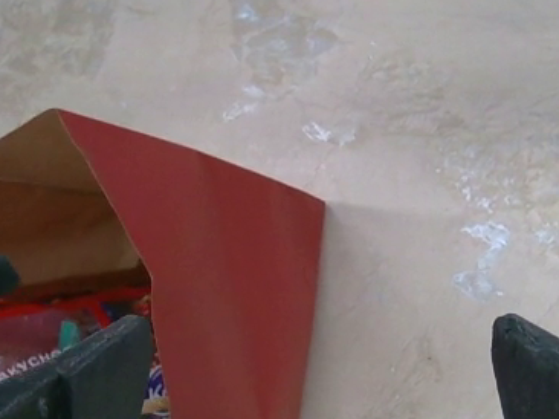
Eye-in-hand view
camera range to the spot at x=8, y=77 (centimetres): 63
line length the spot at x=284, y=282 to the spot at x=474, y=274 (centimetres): 15
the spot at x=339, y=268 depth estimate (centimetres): 46
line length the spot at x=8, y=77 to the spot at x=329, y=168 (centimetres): 36
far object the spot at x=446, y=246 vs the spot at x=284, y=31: spot at x=284, y=31
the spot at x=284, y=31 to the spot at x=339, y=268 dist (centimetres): 21
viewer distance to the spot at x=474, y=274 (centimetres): 42
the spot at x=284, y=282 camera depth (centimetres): 37
